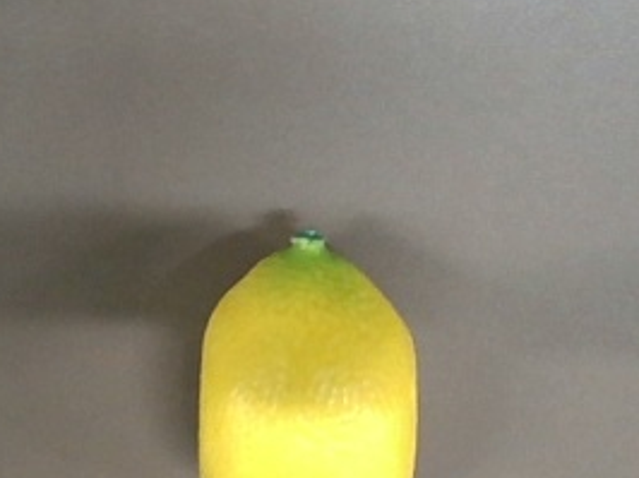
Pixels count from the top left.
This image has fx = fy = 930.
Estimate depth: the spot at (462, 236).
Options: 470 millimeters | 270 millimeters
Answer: 270 millimeters
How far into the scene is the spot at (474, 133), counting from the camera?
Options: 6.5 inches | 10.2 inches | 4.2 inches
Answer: 10.2 inches
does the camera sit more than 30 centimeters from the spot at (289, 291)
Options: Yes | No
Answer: No
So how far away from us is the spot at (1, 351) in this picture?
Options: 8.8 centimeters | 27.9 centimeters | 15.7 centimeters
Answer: 27.9 centimeters
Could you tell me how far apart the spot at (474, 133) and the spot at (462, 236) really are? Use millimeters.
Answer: 30 millimeters
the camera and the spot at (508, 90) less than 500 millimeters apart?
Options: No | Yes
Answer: Yes
